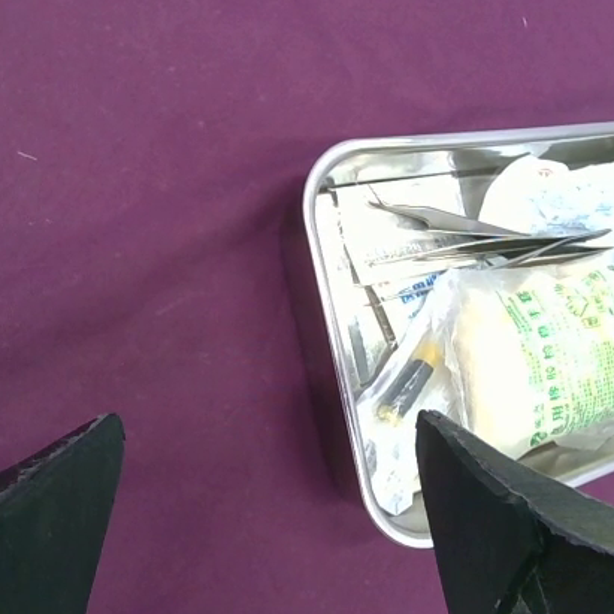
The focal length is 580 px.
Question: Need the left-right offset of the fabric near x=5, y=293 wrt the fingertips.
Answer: Left by 10 centimetres

